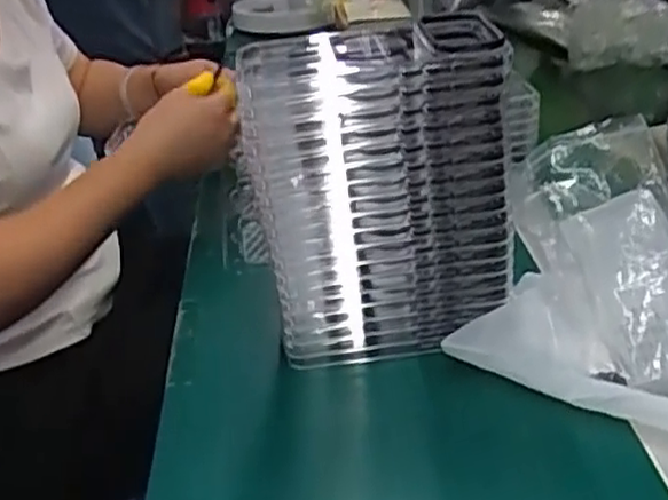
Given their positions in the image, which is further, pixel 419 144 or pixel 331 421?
pixel 331 421

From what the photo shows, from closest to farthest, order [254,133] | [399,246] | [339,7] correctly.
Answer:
[254,133] → [399,246] → [339,7]

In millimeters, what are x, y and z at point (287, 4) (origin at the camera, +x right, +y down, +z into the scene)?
(-98, -514, 1664)

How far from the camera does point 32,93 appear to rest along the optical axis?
831mm

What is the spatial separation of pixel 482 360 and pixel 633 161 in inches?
8.45

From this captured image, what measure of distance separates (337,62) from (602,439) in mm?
297

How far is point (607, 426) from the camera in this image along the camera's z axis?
1.649ft

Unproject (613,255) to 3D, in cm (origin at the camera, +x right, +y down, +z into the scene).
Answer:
(20.2, 0.4, 56.9)

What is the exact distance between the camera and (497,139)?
49.6cm

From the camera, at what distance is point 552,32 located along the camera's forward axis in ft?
4.332

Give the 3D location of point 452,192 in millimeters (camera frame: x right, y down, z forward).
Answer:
(76, -37, 510)

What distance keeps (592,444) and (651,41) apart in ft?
2.701

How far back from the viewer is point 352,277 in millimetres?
542

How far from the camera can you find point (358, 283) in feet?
1.792

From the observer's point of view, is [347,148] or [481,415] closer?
[347,148]

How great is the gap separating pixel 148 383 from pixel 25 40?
1.271 ft

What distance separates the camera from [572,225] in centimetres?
60.2

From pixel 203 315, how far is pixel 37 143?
0.873 ft

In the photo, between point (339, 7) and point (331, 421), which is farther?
point (339, 7)

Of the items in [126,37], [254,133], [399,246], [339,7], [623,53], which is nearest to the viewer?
[254,133]

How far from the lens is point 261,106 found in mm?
485

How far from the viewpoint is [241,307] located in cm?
66.2

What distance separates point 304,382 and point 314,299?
0.241ft
